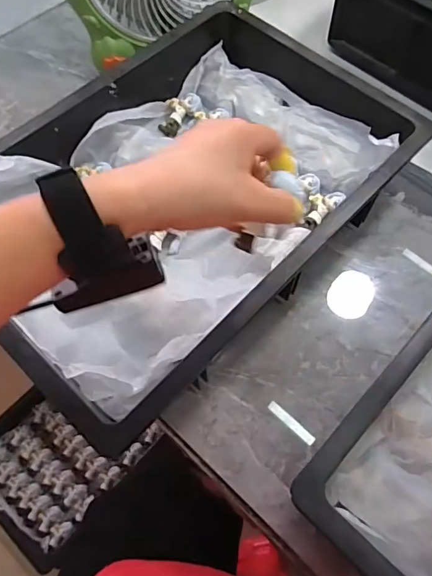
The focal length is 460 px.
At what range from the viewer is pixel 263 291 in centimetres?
38.0

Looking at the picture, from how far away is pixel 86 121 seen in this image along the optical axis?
0.489 m

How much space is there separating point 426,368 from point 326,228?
0.158 metres

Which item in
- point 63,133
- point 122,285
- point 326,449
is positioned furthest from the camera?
point 63,133

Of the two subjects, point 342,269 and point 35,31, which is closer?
point 342,269

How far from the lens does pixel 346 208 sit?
0.418 metres

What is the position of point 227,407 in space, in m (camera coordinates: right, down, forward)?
(0.011, 0.112, 0.428)

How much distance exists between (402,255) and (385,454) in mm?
219

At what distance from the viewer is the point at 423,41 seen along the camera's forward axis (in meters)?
0.539

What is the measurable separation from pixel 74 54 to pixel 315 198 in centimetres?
40.4

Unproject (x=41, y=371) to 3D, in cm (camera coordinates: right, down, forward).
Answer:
(-13.2, 6.4, 35.3)

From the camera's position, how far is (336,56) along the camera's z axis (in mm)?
647

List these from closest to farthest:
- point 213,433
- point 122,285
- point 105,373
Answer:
point 122,285 < point 105,373 < point 213,433

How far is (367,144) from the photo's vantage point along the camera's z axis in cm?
50.4

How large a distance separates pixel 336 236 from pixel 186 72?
10.72 inches

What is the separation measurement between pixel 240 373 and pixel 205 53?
38.7cm

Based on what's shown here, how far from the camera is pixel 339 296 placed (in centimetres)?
47.9

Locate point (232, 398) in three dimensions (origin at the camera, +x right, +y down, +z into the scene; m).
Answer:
(0.016, 0.105, 0.431)

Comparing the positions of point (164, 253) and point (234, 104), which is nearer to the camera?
point (164, 253)

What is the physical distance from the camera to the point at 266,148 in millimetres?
301

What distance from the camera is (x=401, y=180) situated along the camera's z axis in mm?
549

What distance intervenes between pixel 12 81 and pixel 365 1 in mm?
468

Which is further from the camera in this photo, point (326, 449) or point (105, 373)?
point (105, 373)
